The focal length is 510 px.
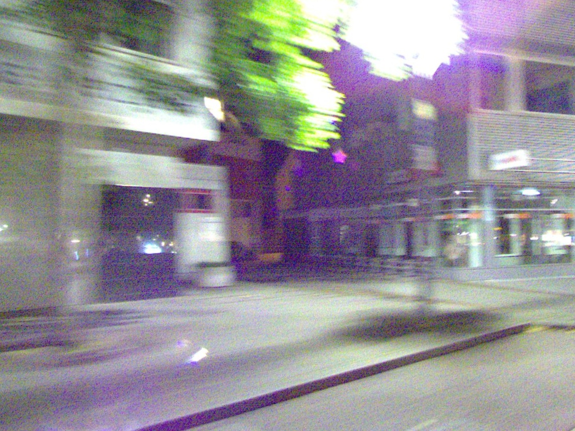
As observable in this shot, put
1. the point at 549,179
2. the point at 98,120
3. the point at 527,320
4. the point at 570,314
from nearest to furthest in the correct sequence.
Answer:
the point at 527,320
the point at 570,314
the point at 98,120
the point at 549,179

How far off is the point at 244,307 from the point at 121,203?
10.8ft

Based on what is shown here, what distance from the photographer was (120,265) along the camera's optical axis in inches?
397

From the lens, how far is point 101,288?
980 centimetres

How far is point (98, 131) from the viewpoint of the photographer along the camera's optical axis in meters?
9.65

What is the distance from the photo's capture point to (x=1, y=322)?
742 centimetres

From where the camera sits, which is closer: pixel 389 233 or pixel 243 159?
pixel 389 233

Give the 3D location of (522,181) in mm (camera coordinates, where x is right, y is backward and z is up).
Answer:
(7531, -17057, 1051)

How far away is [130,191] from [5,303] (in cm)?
311

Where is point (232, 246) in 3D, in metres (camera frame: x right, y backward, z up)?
(-3.48, -32.01, -1.91)

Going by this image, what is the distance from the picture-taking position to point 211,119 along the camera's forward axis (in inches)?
426

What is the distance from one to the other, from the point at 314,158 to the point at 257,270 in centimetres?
626

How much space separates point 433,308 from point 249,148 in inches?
1257

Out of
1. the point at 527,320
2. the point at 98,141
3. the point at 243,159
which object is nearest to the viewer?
the point at 527,320

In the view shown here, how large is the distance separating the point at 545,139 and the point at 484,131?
7.23ft

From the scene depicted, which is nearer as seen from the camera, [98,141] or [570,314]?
[570,314]

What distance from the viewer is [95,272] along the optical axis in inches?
388

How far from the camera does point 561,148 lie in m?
15.9

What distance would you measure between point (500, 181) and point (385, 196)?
508 cm

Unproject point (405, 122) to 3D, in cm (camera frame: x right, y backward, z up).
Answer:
(418, -1870, 320)

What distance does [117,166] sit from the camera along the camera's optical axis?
10326mm

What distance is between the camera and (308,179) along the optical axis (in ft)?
82.0

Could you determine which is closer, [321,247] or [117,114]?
[117,114]
